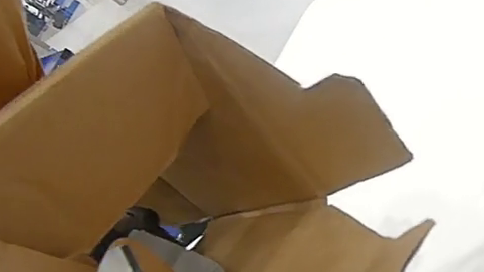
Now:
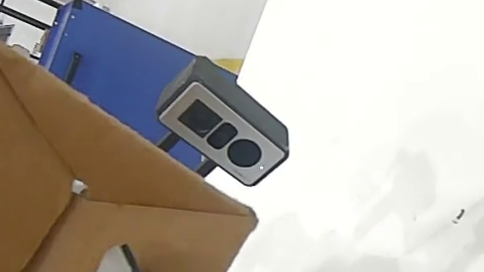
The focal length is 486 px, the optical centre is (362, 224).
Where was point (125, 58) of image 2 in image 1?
hidden
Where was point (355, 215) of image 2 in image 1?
out of view
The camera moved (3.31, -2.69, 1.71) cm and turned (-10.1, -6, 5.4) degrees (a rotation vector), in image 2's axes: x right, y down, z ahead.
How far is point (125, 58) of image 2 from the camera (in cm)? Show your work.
Match in image 1: hidden, so can't triangulate
Depth by eye: about 126.8 cm
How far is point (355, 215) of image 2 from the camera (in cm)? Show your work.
Match in image 1: out of view, so can't triangulate
Depth by eye: about 43.1 cm
